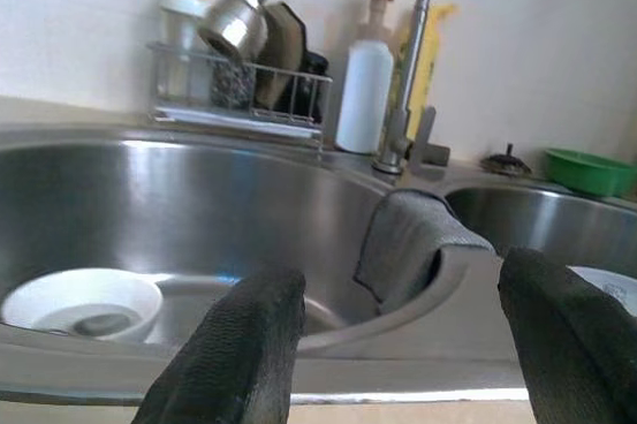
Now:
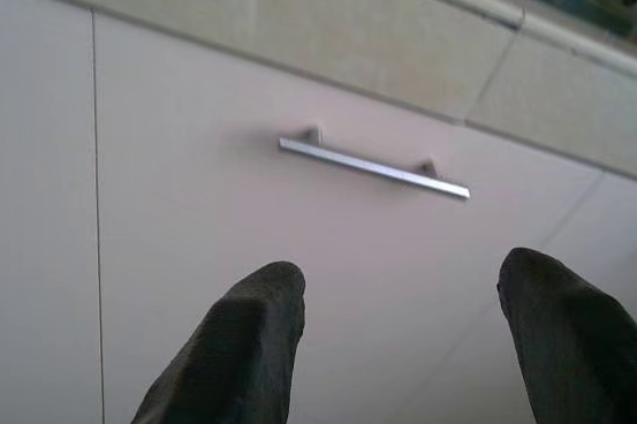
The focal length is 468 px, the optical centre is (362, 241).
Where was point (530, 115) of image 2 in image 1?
out of view
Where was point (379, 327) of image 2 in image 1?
out of view
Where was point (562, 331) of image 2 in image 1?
on the gripper
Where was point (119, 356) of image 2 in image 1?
out of view
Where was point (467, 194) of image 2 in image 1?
out of view
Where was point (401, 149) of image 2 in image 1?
out of view
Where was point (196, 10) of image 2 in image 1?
out of view
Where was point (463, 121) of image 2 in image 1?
out of view
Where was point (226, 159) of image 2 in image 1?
out of view
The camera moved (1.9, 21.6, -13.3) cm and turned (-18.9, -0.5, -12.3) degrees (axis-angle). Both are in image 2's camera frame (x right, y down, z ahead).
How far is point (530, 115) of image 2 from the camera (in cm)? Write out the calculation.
Match in image 1: out of view, so can't triangulate
Estimated depth ≈ 34.6 cm
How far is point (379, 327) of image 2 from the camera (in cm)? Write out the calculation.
Match in image 1: out of view, so can't triangulate
Estimated depth ≈ 53.1 cm
